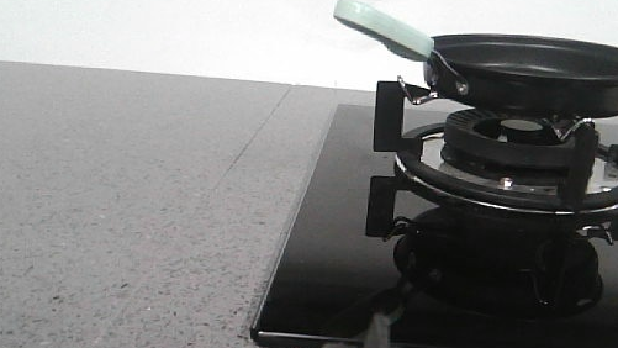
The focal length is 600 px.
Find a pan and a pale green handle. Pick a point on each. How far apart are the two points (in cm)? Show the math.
Pan: pixel (517, 74), depth: about 34.9 cm
Pale green handle: pixel (407, 42), depth: about 35.0 cm
Gap in the image plane: about 6.6 cm
Depth gap = 35.0 - 34.9 = 0.1 cm
Distance = sqrt(gap in the image plane^2 + depth gap^2) = sqrt(6.6^2 + 0.1^2) = 6.6 cm
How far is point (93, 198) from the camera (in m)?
0.373
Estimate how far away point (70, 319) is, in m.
0.256
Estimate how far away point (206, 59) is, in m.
0.698
